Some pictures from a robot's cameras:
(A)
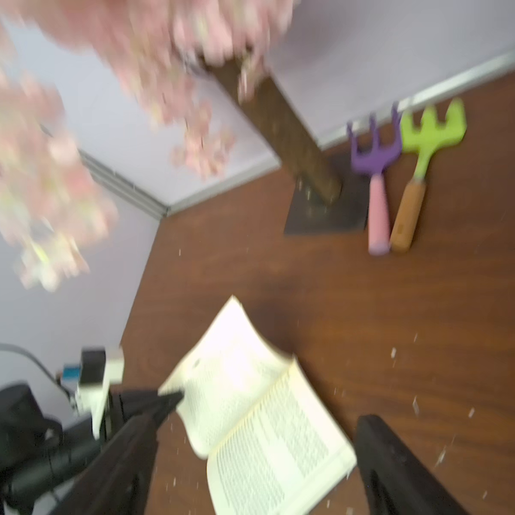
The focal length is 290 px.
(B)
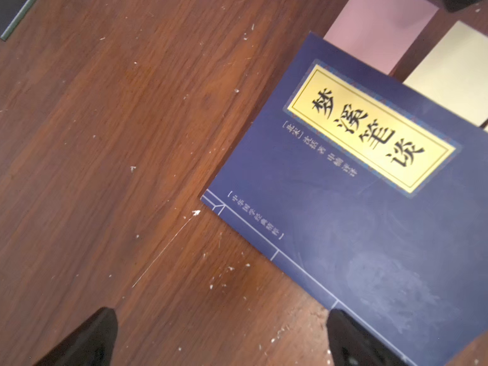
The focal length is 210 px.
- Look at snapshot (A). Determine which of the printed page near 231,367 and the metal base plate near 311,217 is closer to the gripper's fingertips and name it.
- The printed page
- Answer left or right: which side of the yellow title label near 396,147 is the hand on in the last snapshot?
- Left
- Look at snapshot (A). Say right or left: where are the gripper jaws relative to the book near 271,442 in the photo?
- Left
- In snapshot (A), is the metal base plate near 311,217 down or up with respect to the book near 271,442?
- Up
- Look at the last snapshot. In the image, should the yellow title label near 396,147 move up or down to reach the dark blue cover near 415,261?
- Down
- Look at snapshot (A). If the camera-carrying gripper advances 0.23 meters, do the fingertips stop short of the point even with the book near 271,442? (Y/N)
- N
